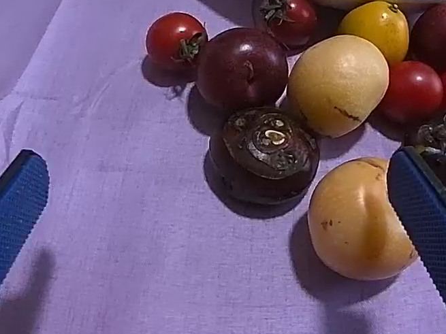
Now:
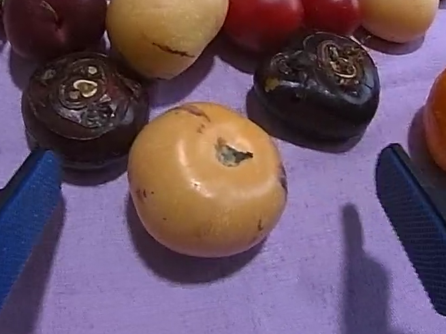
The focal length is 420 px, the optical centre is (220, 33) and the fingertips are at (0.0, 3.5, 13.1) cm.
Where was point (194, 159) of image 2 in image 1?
[373, 199]
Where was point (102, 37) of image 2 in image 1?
[281, 96]
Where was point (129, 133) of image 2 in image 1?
[306, 177]
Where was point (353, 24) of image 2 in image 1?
out of view
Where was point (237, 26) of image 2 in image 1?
[390, 100]
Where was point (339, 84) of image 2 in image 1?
out of view
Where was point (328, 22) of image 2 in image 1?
out of view
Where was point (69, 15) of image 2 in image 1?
[261, 76]
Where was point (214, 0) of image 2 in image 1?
[383, 77]
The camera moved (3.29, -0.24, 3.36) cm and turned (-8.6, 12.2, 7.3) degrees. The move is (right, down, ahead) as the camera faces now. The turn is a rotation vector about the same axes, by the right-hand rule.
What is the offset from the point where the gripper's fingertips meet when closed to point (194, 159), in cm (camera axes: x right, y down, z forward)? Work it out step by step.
Match in image 1: (373, 199)
Lens distortion: too large to triangulate
Depth by eye ≈ 9.9 cm
Right of the camera = (x − centre x) × depth / focal length = (194 − 220) × 9.9 / 420 = -0.6 cm
Down from the camera = (y − centre y) × depth / focal length = (159 − 33) × 9.9 / 420 = 3.0 cm
Offset = (right, down, depth) − fingertips = (-0.6, 3.0, 9.9) − (0.0, 3.5, 13.1) = (-0.6, -0.5, -3.2) cm
Between the fingers? maybe
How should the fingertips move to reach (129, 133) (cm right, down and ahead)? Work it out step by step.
Match in image 1: (306, 177)
Lens distortion: too large to triangulate
Depth by eye ≈ 12.5 cm
Right of the camera ≈ -2.8 cm
Down from the camera ≈ 3.1 cm
Offset = (right, down, depth) − fingertips = (-2.8, 3.1, 12.5) − (0.0, 3.5, 13.1) = (-2.8, -0.4, -0.6) cm
Between the fingers? maybe
